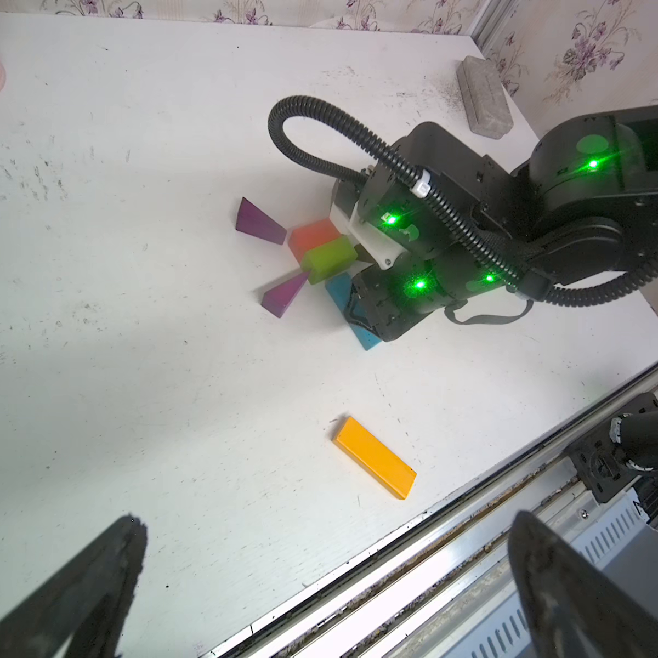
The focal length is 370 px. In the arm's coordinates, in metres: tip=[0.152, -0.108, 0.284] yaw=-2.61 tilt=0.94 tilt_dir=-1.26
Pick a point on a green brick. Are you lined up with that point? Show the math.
Green brick: at (327, 259)
Where the gripper would land, going straight down: (238, 515)
Gap right in the image ≈ 0.076 m
Gap up in the image ≈ 0.252 m
Image right, in the arm's axes = (cos(yaw), sin(yaw)) = (cos(-2.61), sin(-2.61)) = (-0.862, -0.507)
Image up, in the arm's axes = (-sin(yaw), cos(yaw)) = (0.507, -0.862)
Move = gap right · image right + gap up · image up = 0.076 · (-0.862, -0.507) + 0.252 · (0.507, -0.862) = (0.062, -0.256) m
New position = tip + move = (0.152, -0.108) + (0.062, -0.256) = (0.214, -0.364) m
Length of the move = √(0.062² + (-0.256)²) = 0.263 m
Lined up (within 0.02 m)? 0.263 ≥ 0.02, so no
